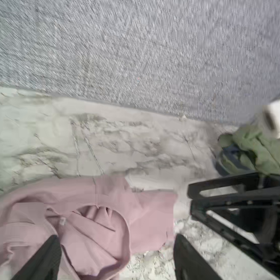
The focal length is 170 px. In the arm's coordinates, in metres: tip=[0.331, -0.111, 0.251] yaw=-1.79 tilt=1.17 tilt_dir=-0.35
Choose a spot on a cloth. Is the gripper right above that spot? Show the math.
Cloth: at (96, 222)
Going straight down, the gripper lands at: (70, 276)
Error right in the image ≈ 0.033 m
Error up in the image ≈ 0.071 m
Image right, in the arm's axes = (cos(yaw), sin(yaw)) = (cos(-1.79), sin(-1.79)) = (-0.217, -0.976)
Image up, in the arm's axes = (-sin(yaw), cos(yaw)) = (0.976, -0.217)
Move = error right × image right + error up × image up = 0.033 × (-0.217, -0.976) + 0.071 × (0.976, -0.217) = (0.062, -0.048) m
Target = tip + move = (0.331, -0.111) + (0.062, -0.048) = (0.393, -0.159) m
Length of the move = √(0.062² + (-0.048)²) = 0.078 m
Lined up (within 0.02 m)? 0.078 ≥ 0.02, so no
